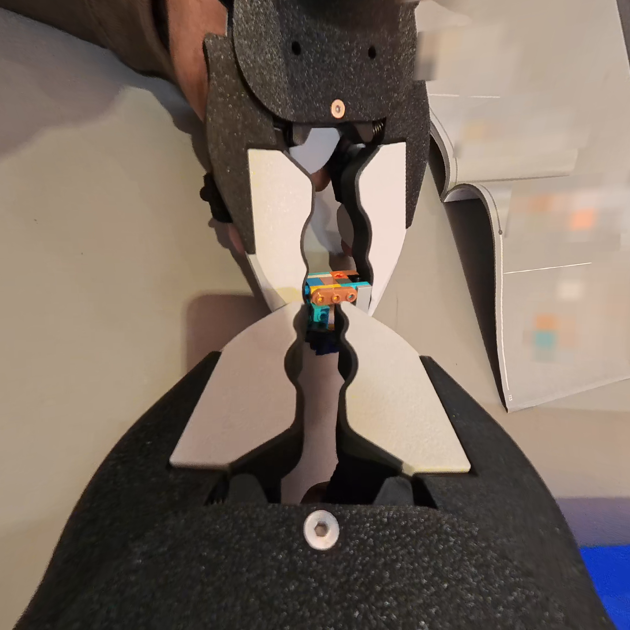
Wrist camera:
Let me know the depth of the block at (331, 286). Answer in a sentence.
Measured from the camera, the block at (331, 286) is 14.9 cm away.
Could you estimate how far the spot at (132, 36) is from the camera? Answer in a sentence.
The distance between the lens and the spot at (132, 36) is 18.0 cm.
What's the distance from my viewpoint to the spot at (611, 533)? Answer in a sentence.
The distance from the camera to the spot at (611, 533) is 19.6 cm.
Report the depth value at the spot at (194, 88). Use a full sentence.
The distance between the camera and the spot at (194, 88) comes out to 13.5 cm.
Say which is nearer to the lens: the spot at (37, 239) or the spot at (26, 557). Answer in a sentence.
Of the spot at (26, 557) and the spot at (37, 239), the one nearer the lens is the spot at (26, 557).
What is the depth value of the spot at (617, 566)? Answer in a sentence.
From the look of it, the spot at (617, 566) is 16.1 cm from the camera.
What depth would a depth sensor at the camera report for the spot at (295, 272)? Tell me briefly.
The scene depth at the spot at (295, 272) is 14.0 cm.
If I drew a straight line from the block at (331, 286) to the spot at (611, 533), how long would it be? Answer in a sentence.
The direct distance between the block at (331, 286) and the spot at (611, 533) works out to 26.4 cm.
